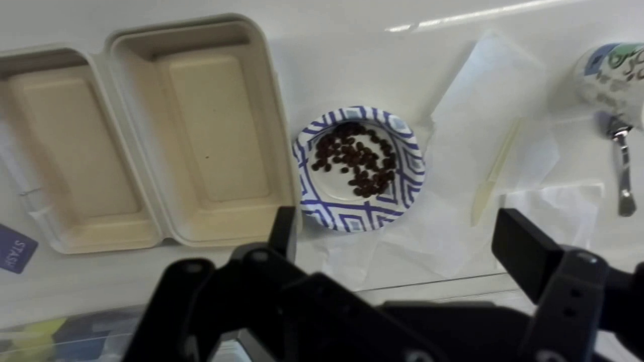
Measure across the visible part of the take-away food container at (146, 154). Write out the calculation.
Real size ≈ 22.7 cm
Edge pixels: (128, 30), (158, 241)
Size in the image = √((158 − 128)² + (241 − 30)²) = 213 px
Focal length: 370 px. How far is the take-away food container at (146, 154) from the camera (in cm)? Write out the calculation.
Distance from the camera = focal length × real size ÷ size in the image = 370 × 22.7 ÷ 213 = 39.4 cm
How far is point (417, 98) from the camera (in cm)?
40.3
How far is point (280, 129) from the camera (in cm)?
36.9
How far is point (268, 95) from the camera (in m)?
0.364
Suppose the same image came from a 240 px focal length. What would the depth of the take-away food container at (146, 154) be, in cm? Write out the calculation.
Distance from the camera = focal length × real size ÷ size in the image = 240 × 22.7 ÷ 213 = 25.6 cm
